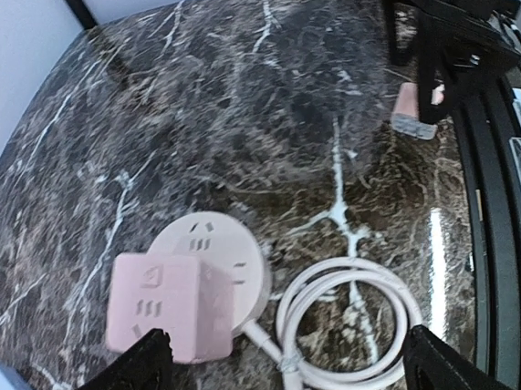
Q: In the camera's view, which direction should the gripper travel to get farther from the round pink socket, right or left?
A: right
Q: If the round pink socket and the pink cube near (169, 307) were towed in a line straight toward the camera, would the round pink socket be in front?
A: no
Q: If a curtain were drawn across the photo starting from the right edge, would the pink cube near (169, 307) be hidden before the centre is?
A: no
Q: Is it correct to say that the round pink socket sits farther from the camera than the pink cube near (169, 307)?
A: yes
